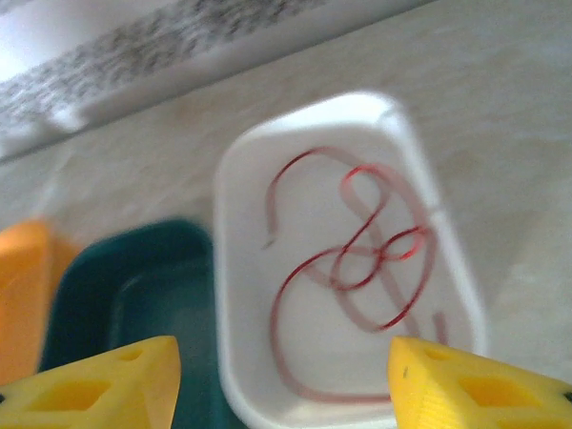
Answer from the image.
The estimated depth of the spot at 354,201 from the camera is 0.336 m.
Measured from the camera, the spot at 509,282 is 0.266 m away.
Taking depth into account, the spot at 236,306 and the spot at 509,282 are 0.197 m apart.
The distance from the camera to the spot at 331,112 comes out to 0.327 m.
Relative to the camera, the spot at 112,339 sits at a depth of 0.356 m.
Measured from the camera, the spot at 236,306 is 0.278 m away.
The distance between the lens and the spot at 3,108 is 0.534 m.
